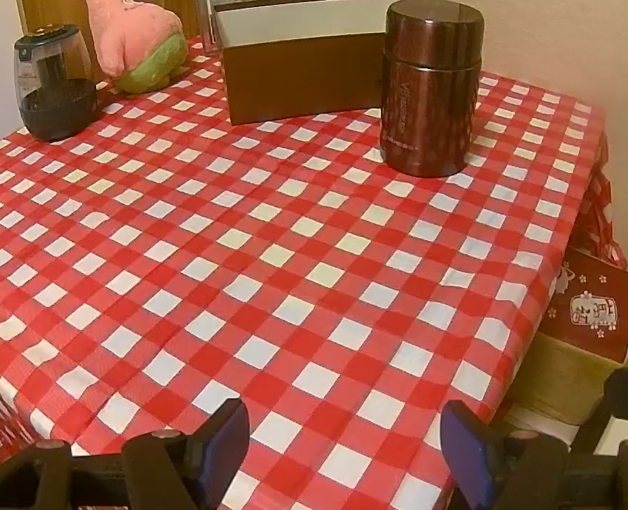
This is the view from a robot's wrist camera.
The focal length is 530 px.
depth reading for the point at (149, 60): 30.7 inches
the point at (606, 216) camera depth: 35.3 inches
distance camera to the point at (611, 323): 30.1 inches
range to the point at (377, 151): 26.0 inches
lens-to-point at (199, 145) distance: 27.0 inches
